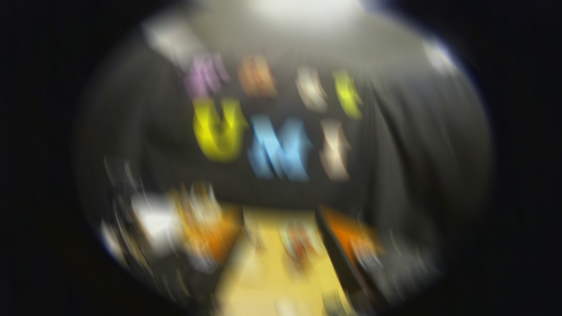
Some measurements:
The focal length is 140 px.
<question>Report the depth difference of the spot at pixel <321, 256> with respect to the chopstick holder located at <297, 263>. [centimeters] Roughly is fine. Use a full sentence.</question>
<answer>The additional distance from the camera to the spot at pixel <321, 256>, beyond the chopstick holder located at <297, 263>, is 11 centimeters.</answer>
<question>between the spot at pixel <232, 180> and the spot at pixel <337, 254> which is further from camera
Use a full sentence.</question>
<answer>In terms of distance to the camera, between the spot at pixel <232, 180> and the spot at pixel <337, 254> the larger belongs to the spot at pixel <232, 180>.</answer>
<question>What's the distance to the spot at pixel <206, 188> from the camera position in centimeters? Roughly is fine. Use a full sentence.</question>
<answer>The distance between the camera and the spot at pixel <206, 188> comes out to 82 centimeters.</answer>
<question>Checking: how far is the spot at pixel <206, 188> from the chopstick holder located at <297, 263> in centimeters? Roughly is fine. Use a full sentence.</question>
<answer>distance from the spot at pixel <206, 188> to the chopstick holder located at <297, 263> is roughly 74 centimeters</answer>
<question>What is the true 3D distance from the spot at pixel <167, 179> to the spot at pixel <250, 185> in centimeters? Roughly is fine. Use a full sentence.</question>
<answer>Measured point to point, the spot at pixel <167, 179> and the spot at pixel <250, 185> are 63 centimeters apart.</answer>
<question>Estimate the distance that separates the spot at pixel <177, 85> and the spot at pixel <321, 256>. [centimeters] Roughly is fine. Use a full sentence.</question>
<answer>From the spot at pixel <177, 85> to the spot at pixel <321, 256> it is 151 centimeters.</answer>
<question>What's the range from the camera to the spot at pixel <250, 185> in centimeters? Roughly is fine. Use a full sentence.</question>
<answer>By my estimate, the spot at pixel <250, 185> is 87 centimeters from the camera.</answer>
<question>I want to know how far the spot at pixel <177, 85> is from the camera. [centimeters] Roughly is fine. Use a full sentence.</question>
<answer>The spot at pixel <177, 85> lies at roughly 70 centimeters from the camera.</answer>
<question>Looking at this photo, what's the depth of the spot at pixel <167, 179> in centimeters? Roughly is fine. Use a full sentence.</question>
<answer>The distance between the camera and the spot at pixel <167, 179> comes out to 77 centimeters.</answer>
